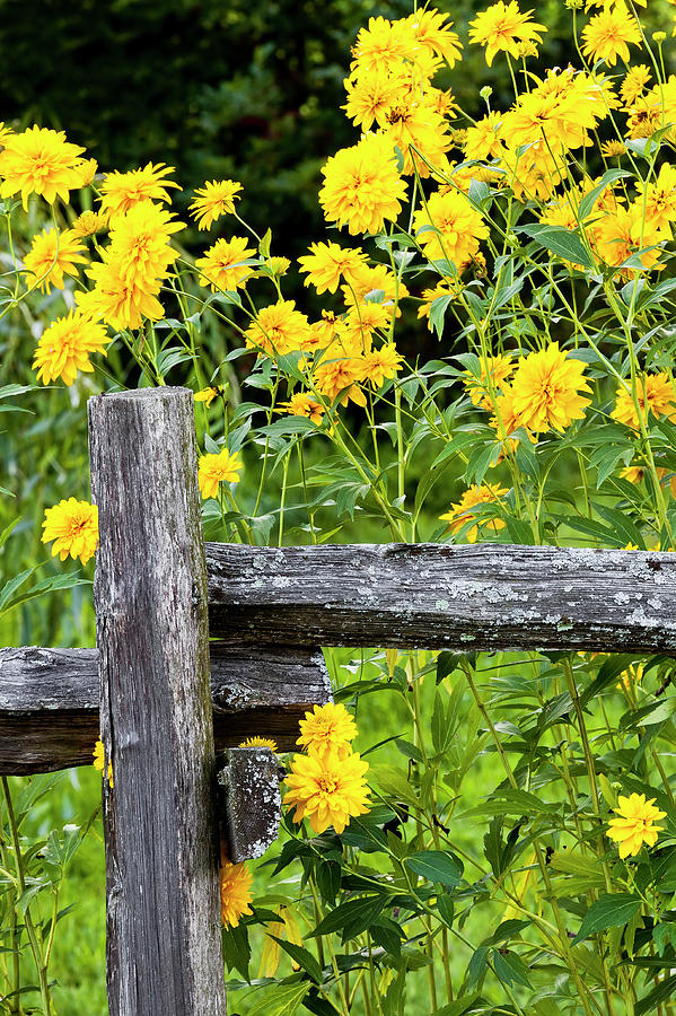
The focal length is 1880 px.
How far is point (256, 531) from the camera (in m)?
1.935
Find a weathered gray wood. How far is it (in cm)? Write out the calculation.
Location: (249, 802)
Opposite edges: (248, 859), (252, 747)
Span in pixels = √((252 − 248)² + (859 − 747)²) = 112 px
Actual span ≈ 9.9 cm
Depth = focal length × actual span / span in pixels = 1880 × 9.9 / 112 = 166.2 cm
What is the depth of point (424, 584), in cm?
172.7
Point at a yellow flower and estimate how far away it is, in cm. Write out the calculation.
Location: (362, 185)
Opposite edges: (351, 235), (377, 134)
Span in pixels = √((377 − 351)² + (235 − 134)²) = 104 px
Actual span ≈ 10.1 cm
Depth = focal length × actual span / span in pixels = 1880 × 10.1 / 104 = 182.6 cm
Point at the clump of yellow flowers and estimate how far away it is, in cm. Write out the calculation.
Location: (327, 771)
Opposite edges: (327, 828), (328, 702)
Span in pixels = √((328 − 327)² + (828 − 702)²) = 126 px
Actual span ≈ 11.2 cm
Depth = focal length × actual span / span in pixels = 1880 × 11.2 / 126 = 167.1 cm
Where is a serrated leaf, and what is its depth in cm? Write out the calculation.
Location: (608, 913)
Opposite edges: (571, 943), (639, 896)
Span in pixels = √((639 − 571)² + (943 − 896)²) = 83 px
Actual span ≈ 7.6 cm
Depth = focal length × actual span / span in pixels = 1880 × 7.6 / 83 = 172.1 cm
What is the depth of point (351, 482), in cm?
187.8
